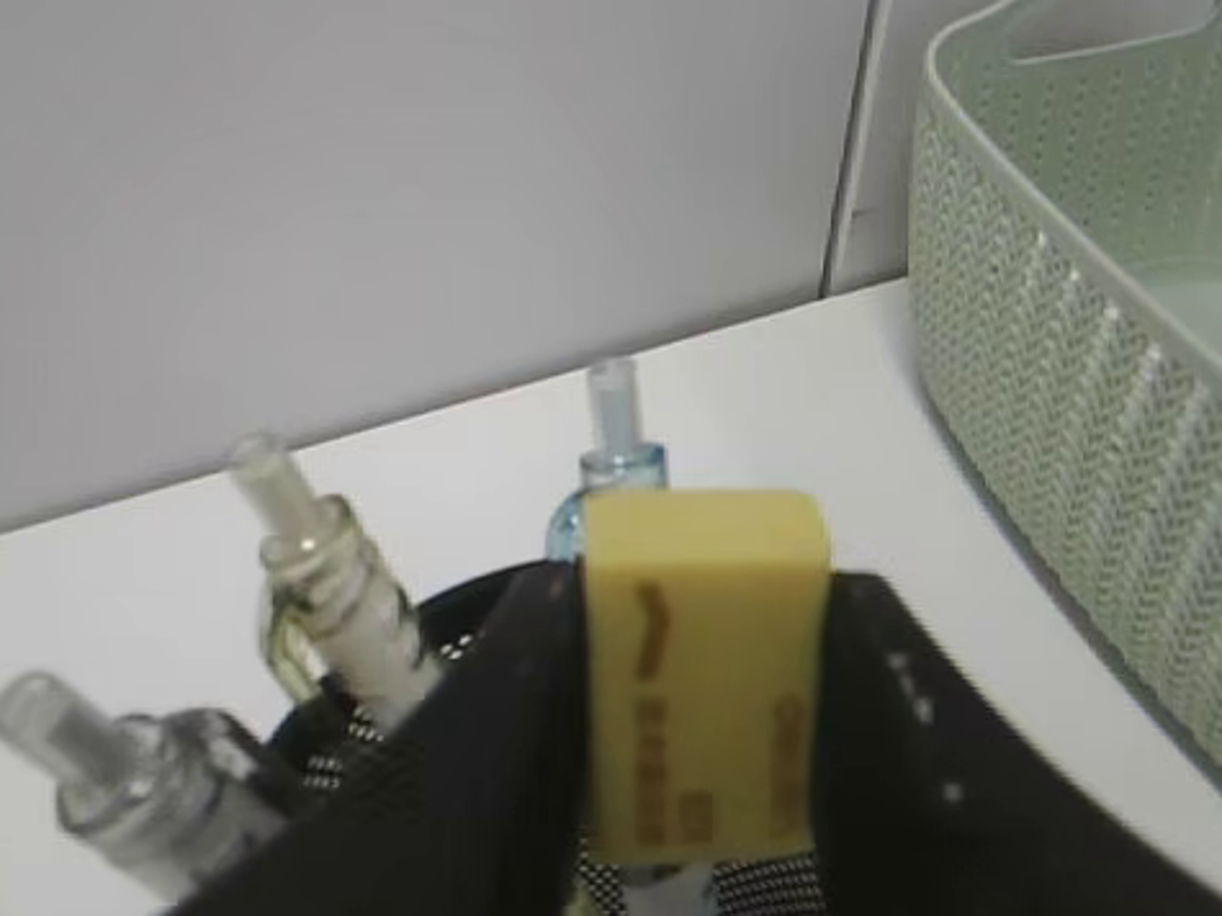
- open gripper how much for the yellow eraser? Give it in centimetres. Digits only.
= 1.9
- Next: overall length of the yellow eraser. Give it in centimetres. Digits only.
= 3.3
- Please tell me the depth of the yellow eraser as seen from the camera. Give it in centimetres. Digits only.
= 10.7
